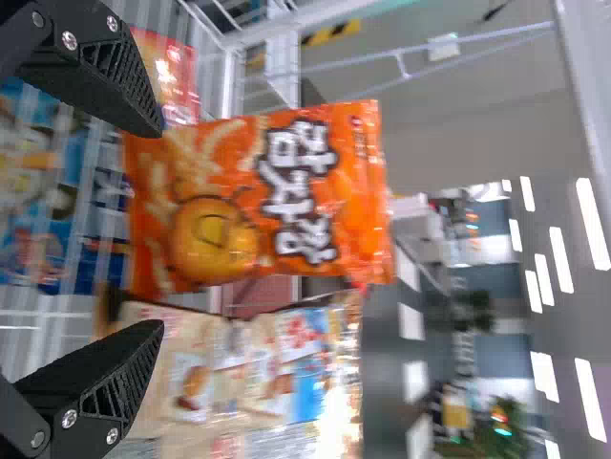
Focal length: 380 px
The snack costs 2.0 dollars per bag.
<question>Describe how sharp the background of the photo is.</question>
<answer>Blurry and out of focus</answer>
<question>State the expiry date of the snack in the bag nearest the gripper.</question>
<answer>Can't tell from the photo</answer>
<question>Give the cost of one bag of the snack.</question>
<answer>2.0 dollars</answer>
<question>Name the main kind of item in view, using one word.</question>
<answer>Bags</answer>
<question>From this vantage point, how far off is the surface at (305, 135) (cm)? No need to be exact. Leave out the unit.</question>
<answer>31</answer>
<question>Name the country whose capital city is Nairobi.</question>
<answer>Nairobi is the capital of Kenya.</answer>
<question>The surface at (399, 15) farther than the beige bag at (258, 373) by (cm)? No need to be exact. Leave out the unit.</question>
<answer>154</answer>
